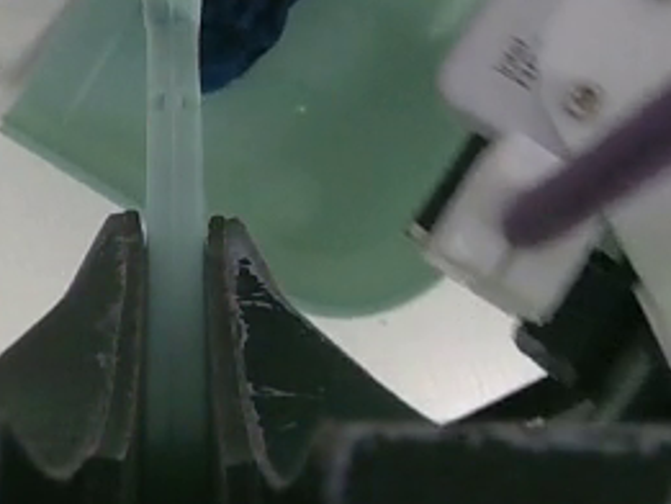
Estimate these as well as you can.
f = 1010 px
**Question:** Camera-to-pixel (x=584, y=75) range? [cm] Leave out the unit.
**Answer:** 14.0

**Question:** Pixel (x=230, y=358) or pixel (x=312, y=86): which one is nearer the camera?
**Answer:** pixel (x=230, y=358)

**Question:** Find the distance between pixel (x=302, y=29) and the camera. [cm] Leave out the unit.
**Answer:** 29.5

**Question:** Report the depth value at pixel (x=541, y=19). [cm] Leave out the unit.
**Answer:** 14.3

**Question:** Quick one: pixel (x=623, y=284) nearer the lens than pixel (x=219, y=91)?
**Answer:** yep

